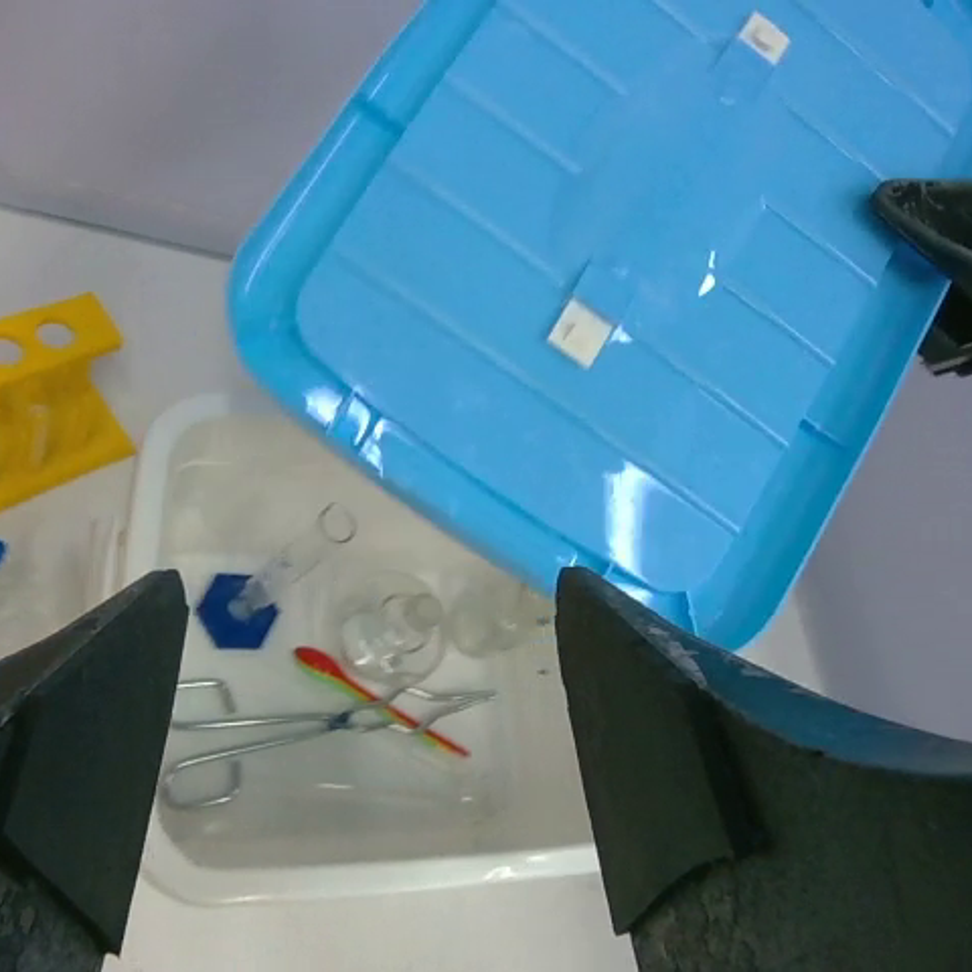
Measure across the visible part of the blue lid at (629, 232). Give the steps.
Physical size ≈ 23.3 cm
Endpoints: (361, 88), (899, 378)
Size in the image = √((899 - 361)² + (378 - 88)²) = 611 px
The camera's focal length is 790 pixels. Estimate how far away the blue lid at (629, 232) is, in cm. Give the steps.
Distance = focal length × physical size / size in the image = 790 × 23.3 / 611 = 30.1 cm
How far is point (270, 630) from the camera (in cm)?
54.0
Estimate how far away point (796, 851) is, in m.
0.07
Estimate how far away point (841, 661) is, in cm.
78.3
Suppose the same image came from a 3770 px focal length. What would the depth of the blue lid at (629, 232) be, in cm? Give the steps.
Distance = focal length × physical size / size in the image = 3770 × 23.3 / 611 = 143.8 cm
